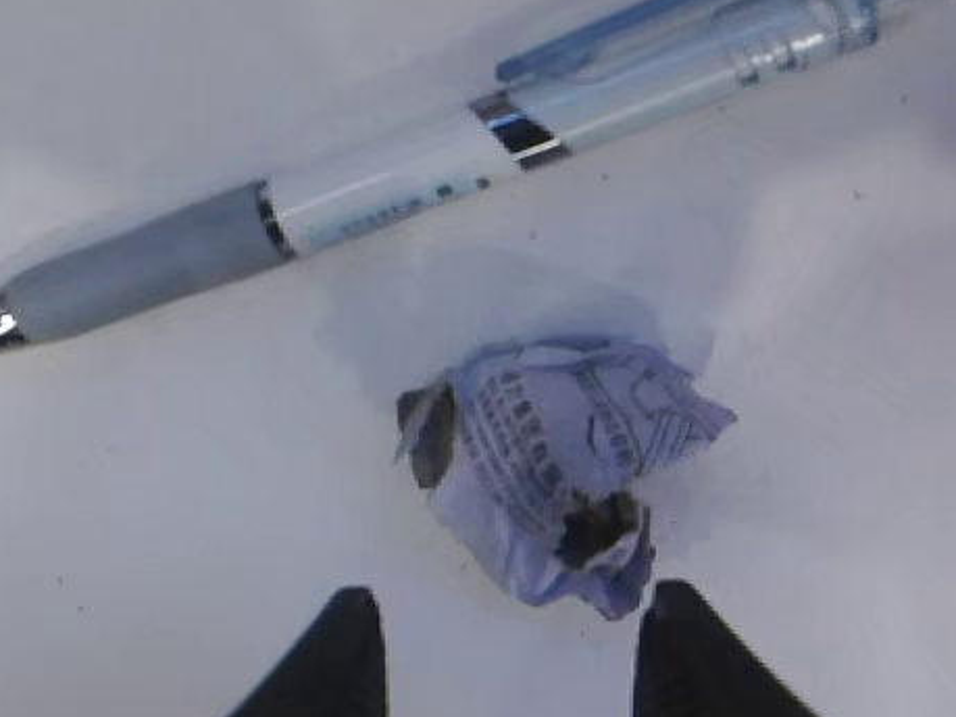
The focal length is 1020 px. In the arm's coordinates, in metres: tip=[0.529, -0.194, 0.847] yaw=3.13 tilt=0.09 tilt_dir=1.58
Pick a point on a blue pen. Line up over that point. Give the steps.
Blue pen: pixel (775, 13)
Spot straight below the gripper: (500, 491)
Gap right in the image ≈ 0.036 m
Gap up in the image ≈ 0.060 m
Image right, in the arm's axes = (cos(yaw), sin(yaw)) = (cos(3.13), sin(3.13)) = (-1.000, 0.012)
Image up, in the arm's axes = (-sin(yaw), cos(yaw)) = (-0.012, -1.000)
Move = gap right · image right + gap up · image up = 0.036 · (-1.000, 0.012) + 0.060 · (-0.012, -1.000) = (-0.037, -0.060) m
Goal = tip + move = (0.529, -0.194) + (-0.037, -0.060) = (0.492, -0.254) m
Distance to move = √((-0.037)² + (-0.060)²) = 0.070 m
Lined up before the move (within 0.02 m)? 0.070 ≥ 0.02, so no
